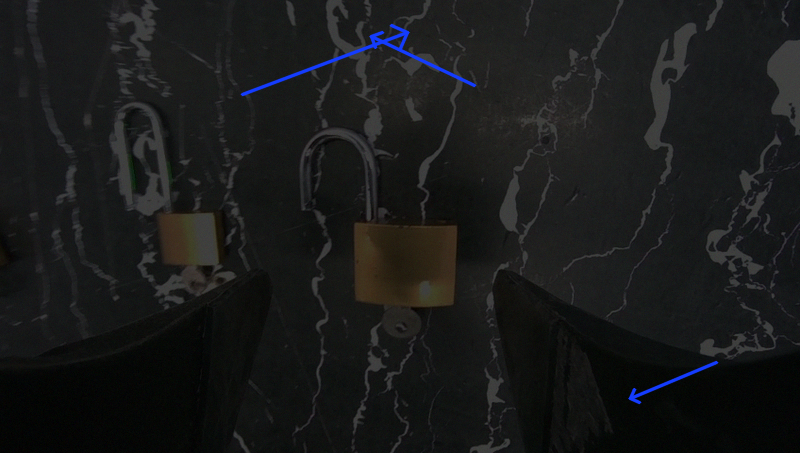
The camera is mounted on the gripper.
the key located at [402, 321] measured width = 0.02 m
